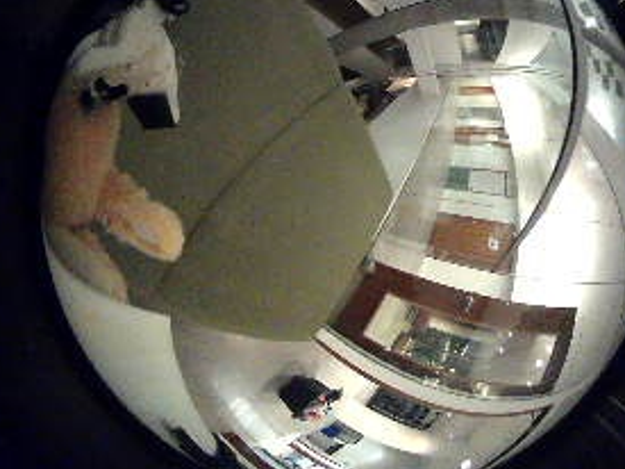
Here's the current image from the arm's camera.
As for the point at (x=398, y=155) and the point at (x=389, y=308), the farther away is the point at (x=398, y=155).
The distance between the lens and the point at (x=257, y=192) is 1.1 feet.
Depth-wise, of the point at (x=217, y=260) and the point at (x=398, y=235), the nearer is the point at (x=217, y=260).
